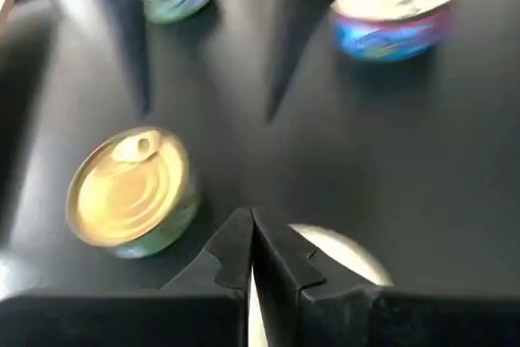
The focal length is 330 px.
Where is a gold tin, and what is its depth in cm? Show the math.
Position in the image: (132, 190)
Opposite edges: (66, 216), (192, 175)
Size in the image = √((192 - 66)² + (216 - 175)²) = 133 px
True size ≈ 9.2 cm
Distance from the camera = focal length · true size / size in the image = 330 · 9.2 / 133 = 22.8 cm
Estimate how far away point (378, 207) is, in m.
0.200
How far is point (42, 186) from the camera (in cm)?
28.8
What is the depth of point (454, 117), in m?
0.215
